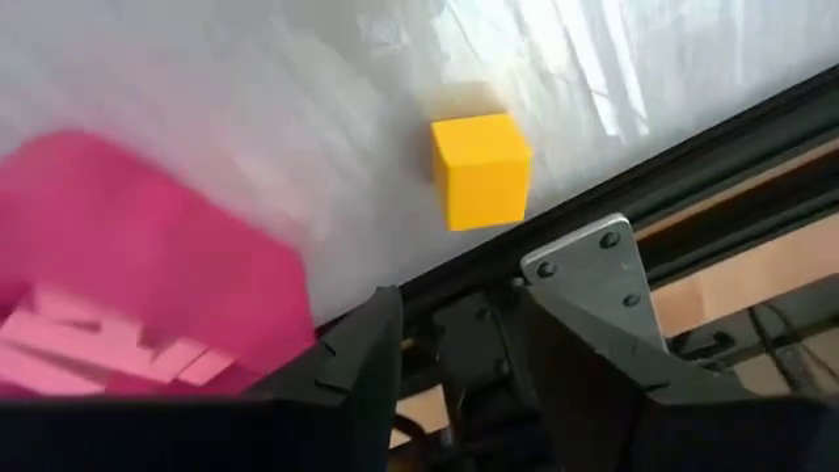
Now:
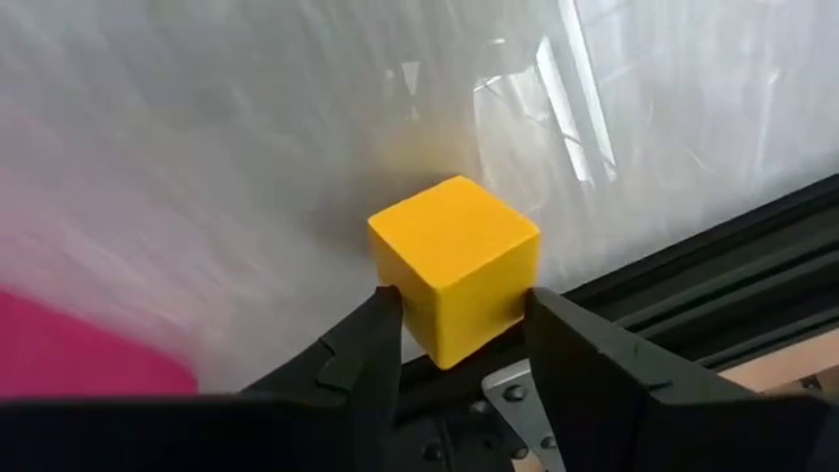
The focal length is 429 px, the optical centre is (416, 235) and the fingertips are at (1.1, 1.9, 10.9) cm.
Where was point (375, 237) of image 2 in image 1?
[432, 135]
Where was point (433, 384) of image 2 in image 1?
[485, 266]
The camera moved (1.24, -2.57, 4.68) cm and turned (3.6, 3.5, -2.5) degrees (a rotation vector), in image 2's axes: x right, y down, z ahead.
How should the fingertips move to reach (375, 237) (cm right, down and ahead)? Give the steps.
Match in image 1: (432, 135)
Lens distortion: small
Without the rotation = (432, 135) rotated by (-3.6, -3.5, 2.5) degrees = (409, 163)
Disparity in y = 163 - 237 = -74 px
Pixels from centre = 163 - 235 = -72 px
Depth = (focal length * move down - pixels from centre * move ahead) / disparity = (429 * (-2.57) - (-72) * 4.68) / (-74) = (-1102.53 - (-336.96)) / (-74) = -765.57 / (-74) = 10.3 cm
Right of the camera = (x - centre x) * depth / focal length = (375 - 416) * 10.3 / 429 = -1.0 cm
Down from the camera = (y - centre y) * depth / focal length = (237 - 235) * 10.3 / 429 = 0.0 cm
From the fingertips = (right, down, depth) - fingertips = (-1.0, 0.0, 10.3) - (1.1, 1.9, 10.9) = (-2.1, -1.9, -0.6) cm
Would closing now pinch that exact spot? no
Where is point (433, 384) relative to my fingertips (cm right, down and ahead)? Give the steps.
Match in image 1: (485, 266)
Lens distortion: small
Without the rotation = (485, 266) rotated by (-3.6, -3.5, 2.5) degrees = (457, 295)
Disparity in y = 295 - 384 = -89 px
Pixels from centre = 295 - 235 = 60 px
Depth = (focal length * move down - pixels from centre * move ahead) / disparity = (429 * (-2.57) - 60 * 4.68) / (-89) = (-1102.53 - 280.8) / (-89) = -1383.33 / (-89) = 15.5 cm
Right of the camera = (x - centre x) * depth / focal length = (433 - 416) * 15.5 / 429 = 0.6 cm
Down from the camera = (y - centre y) * depth / focal length = (384 - 235) * 15.5 / 429 = 5.4 cm
From the fingertips = (right, down, depth) - fingertips = (0.6, 5.4, 15.5) - (1.1, 1.9, 10.9) = (-0.5, 3.5, 4.6) cm
Would closing now pinch that exact spot? no
